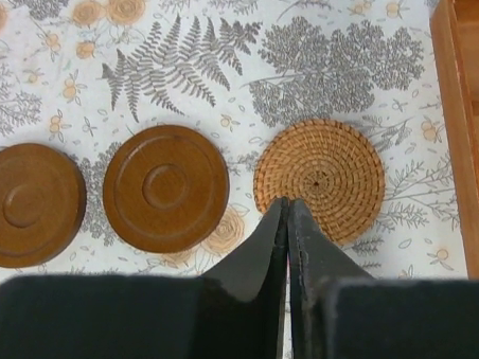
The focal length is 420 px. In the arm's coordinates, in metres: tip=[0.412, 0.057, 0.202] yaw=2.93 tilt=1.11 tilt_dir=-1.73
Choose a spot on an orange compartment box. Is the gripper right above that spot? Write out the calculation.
Orange compartment box: pixel (456, 110)
Spot straight below the gripper: (318, 234)
Offset right in the picture ≈ 0.108 m
Offset up in the picture ≈ 0.091 m
Picture right, in the arm's axes = (cos(yaw), sin(yaw)) = (cos(2.93), sin(2.93)) = (-0.978, 0.210)
Picture up, in the arm's axes = (-sin(yaw), cos(yaw)) = (-0.210, -0.978)
Move = offset right × picture right + offset up × picture up = 0.108 × (-0.978, 0.210) + 0.091 × (-0.210, -0.978) = (-0.125, -0.066) m
New position = tip + move = (0.412, 0.057) + (-0.125, -0.066) = (0.287, -0.009) m
Length of the move = √((-0.125)² + (-0.066)²) = 0.141 m
Lined up (within 0.02 m)? 0.141 ≥ 0.02, so no
